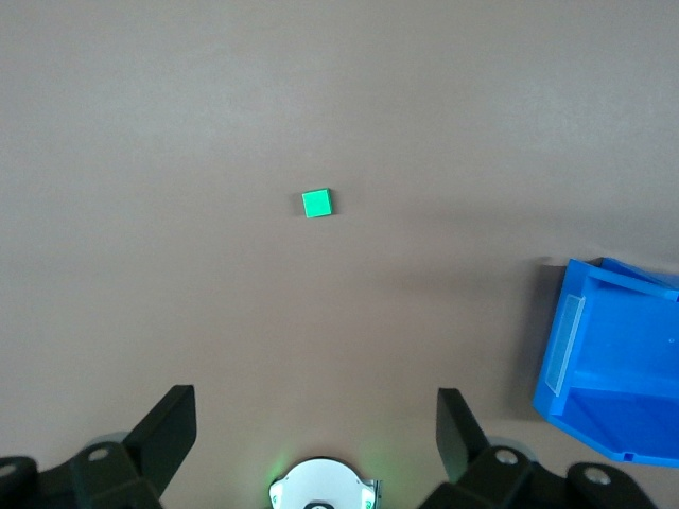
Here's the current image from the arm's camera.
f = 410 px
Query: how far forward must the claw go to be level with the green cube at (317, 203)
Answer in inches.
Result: 16.9 inches.
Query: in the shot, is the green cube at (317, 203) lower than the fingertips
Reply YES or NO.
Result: NO.
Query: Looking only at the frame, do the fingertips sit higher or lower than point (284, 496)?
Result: Higher.
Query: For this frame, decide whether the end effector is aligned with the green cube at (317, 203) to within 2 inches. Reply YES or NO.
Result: NO.
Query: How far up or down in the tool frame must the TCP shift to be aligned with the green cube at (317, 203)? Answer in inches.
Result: 4.1 inches up.
